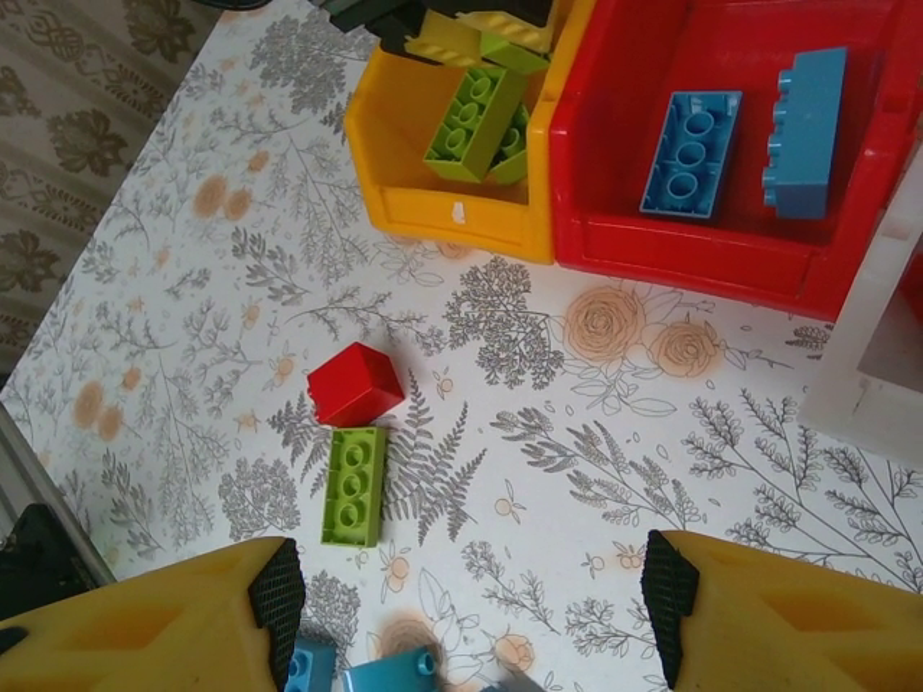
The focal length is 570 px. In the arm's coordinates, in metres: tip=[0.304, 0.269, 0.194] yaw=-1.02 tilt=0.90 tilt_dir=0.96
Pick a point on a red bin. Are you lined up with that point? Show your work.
Red bin: at (678, 267)
Going straight down, the gripper lands at: (657, 557)
Gap right in the image ≈ 0.031 m
Gap up in the image ≈ 0.114 m
Image right, in the arm's axes = (cos(yaw), sin(yaw)) = (cos(-1.02), sin(-1.02)) = (0.523, -0.852)
Image up, in the arm's axes = (-sin(yaw), cos(yaw)) = (0.852, 0.523)
Move = gap right · image right + gap up · image up = 0.031 · (0.523, -0.852) + 0.114 · (0.852, 0.523) = (0.113, 0.033) m
Target = tip + move = (0.304, 0.269) + (0.113, 0.033) = (0.417, 0.302) m
Length of the move = √(0.113² + 0.033²) = 0.118 m
Lined up (within 0.02 m)? 0.118 ≥ 0.02, so no
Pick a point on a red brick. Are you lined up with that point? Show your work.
Red brick: at (355, 385)
Going straight down, the gripper lands at: (657, 557)
Gap right in the image ≈ -0.139 m
Gap up in the image ≈ 0.090 m
Image right, in the arm's axes = (cos(yaw), sin(yaw)) = (cos(-1.02), sin(-1.02)) = (0.523, -0.852)
Image up, in the arm's axes = (-sin(yaw), cos(yaw)) = (0.852, 0.523)
Move = gap right · image right + gap up · image up = -0.139 · (0.523, -0.852) + 0.090 · (0.852, 0.523) = (0.004, 0.165) m
Target = tip + move = (0.304, 0.269) + (0.004, 0.165) = (0.308, 0.434) m
Length of the move = √(0.004² + 0.165²) = 0.165 m
Lined up (within 0.02 m)? 0.165 ≥ 0.02, so no
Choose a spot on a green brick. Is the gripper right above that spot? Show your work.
Green brick: at (351, 483)
Going straight down, the gripper lands at: (657, 557)
Gap right in the image ≈ -0.159 m
Gap up in the image ≈ 0.043 m
Image right, in the arm's axes = (cos(yaw), sin(yaw)) = (cos(-1.02), sin(-1.02)) = (0.523, -0.852)
Image up, in the arm's axes = (-sin(yaw), cos(yaw)) = (0.852, 0.523)
Move = gap right · image right + gap up · image up = -0.159 · (0.523, -0.852) + 0.043 · (0.852, 0.523) = (-0.047, 0.158) m
Target = tip + move = (0.304, 0.269) + (-0.047, 0.158) = (0.257, 0.427) m
Length of the move = √((-0.047)² + 0.158²) = 0.165 m
Lined up (within 0.02 m)? 0.165 ≥ 0.02, so no
